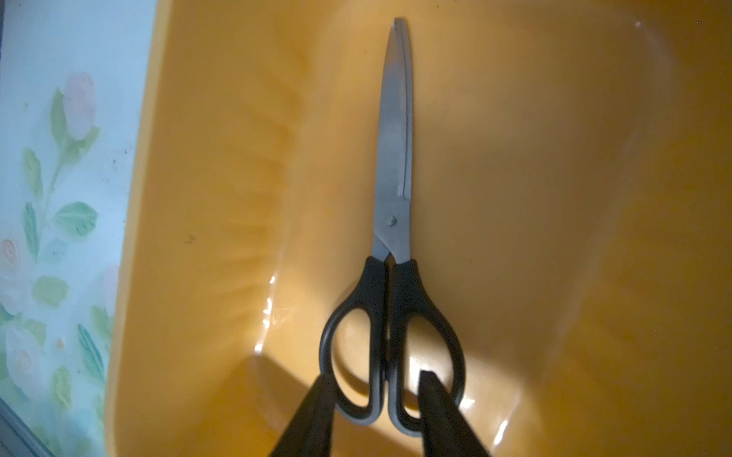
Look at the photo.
For alignment with the scissors seen at (413, 303), the direction of travel is right.
Only counting the approach direction, the scissors seen at (413, 303) is forward of the fingertip plane by 1.0 in.
The vertical component of the scissors seen at (413, 303)'s offset from the gripper axis, in the wrist image, is 0.5 in up.
